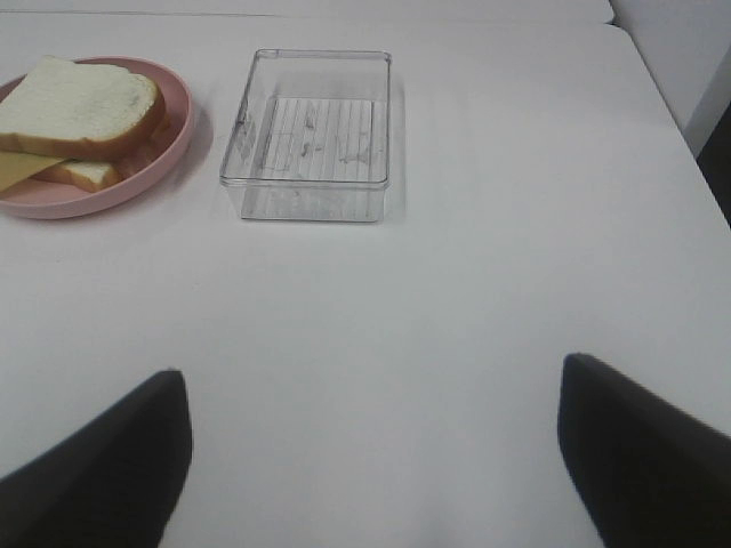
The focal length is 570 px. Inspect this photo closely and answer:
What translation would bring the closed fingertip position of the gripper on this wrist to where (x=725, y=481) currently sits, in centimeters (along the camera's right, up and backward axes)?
(4.5, 0.2, 4.8)

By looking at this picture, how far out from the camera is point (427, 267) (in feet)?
1.458

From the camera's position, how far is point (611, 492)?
10.0 centimetres

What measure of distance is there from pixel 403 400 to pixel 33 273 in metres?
0.300

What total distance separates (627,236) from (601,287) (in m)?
0.061

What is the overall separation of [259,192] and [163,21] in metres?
0.362

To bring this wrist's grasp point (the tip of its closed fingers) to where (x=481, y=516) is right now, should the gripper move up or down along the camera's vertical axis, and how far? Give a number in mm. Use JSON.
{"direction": "down", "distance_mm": 118}

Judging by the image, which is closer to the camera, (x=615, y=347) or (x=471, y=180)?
(x=615, y=347)

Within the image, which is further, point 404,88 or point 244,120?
point 404,88

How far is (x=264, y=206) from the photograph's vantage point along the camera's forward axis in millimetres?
463

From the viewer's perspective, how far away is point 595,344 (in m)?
0.399

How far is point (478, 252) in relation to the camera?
45.3cm

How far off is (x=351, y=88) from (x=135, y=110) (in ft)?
0.686

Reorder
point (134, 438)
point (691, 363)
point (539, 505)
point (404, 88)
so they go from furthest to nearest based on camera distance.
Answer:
point (404, 88)
point (691, 363)
point (539, 505)
point (134, 438)

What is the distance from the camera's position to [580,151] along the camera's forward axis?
1.746ft

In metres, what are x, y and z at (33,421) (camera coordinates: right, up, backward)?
(-0.210, -0.107, -0.366)

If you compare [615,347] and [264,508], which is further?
[615,347]

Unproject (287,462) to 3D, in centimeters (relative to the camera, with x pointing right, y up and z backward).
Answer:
(-4.7, -12.7, -34.7)

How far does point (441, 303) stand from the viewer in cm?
42.2

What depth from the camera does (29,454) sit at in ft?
1.154

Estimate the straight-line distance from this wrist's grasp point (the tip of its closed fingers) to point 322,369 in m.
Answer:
0.273

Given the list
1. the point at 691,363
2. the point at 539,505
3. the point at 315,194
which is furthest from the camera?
the point at 315,194

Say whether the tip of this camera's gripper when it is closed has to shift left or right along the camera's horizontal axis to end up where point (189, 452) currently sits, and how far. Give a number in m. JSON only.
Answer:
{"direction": "left", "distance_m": 0.037}

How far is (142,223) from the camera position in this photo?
476mm

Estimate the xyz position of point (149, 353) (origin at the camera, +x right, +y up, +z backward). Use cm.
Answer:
(-14.9, -7.0, -39.7)

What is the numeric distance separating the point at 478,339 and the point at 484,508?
0.369 ft

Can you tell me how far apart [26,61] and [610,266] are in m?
0.631
